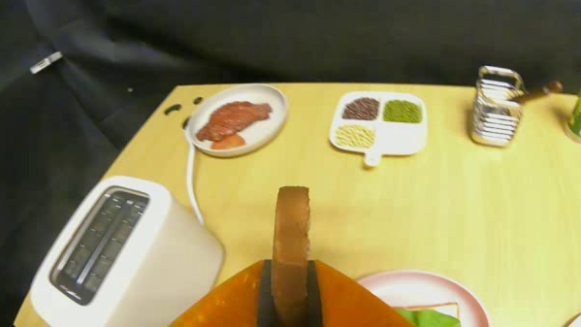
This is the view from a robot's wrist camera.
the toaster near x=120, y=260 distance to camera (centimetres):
24.2
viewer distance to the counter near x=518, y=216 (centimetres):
34.8
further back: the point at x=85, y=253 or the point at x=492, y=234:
point at x=492, y=234
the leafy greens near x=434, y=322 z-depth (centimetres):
26.8
